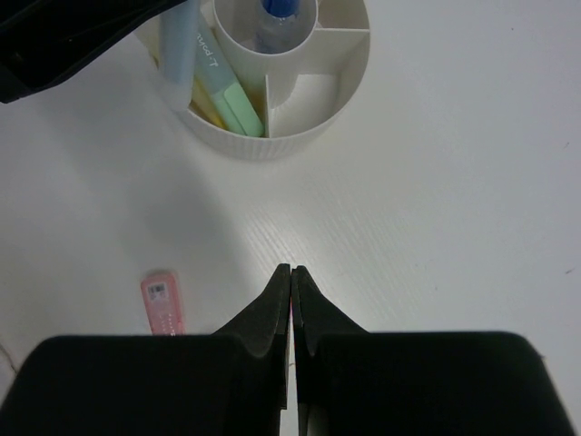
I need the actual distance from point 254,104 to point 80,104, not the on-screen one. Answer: 15.7 cm
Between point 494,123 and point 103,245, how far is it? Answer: It comes to 38.5 cm.
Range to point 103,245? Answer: I'd estimate 29.4 cm.
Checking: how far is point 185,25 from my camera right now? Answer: Roughly 15.7 cm from the viewpoint.
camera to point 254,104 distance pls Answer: 25.4 cm or so.
